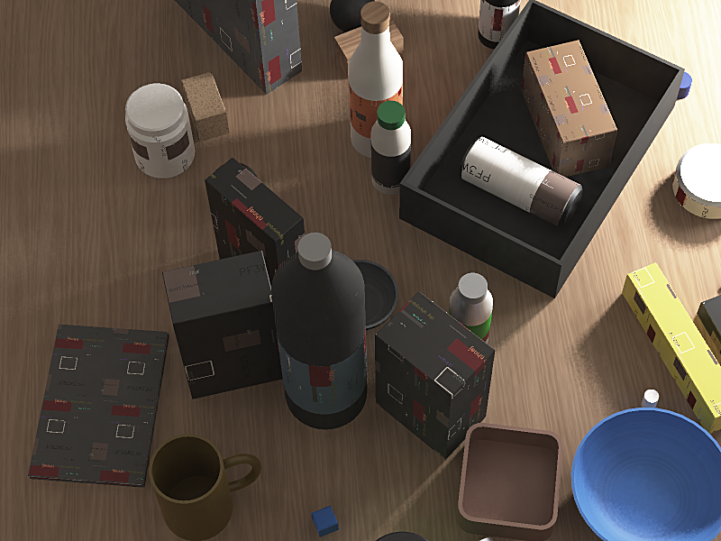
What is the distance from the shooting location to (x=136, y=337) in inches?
66.43

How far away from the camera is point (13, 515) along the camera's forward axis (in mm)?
1600

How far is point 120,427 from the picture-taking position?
1.636m

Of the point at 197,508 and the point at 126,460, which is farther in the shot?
the point at 126,460

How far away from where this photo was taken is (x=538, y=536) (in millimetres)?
1565

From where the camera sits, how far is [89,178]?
1.799m

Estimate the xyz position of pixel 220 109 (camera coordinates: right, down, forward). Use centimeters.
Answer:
(-16.2, -18.6, 179.0)

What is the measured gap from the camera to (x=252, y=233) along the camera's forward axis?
159.0 cm

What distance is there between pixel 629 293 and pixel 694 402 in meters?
0.141

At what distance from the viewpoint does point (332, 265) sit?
1411 mm

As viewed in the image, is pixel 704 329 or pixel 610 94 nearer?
pixel 704 329

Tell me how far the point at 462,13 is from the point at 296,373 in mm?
588

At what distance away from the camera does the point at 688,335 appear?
64.62 inches

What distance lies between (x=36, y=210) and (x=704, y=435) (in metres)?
0.785

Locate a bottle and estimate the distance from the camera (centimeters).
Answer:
(390, 148), 170.0 centimeters

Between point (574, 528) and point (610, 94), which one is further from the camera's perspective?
point (610, 94)

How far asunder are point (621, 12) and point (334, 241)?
1.560 ft

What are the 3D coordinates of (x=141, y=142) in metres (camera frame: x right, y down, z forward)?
(-0.245, -0.143, 1.732)
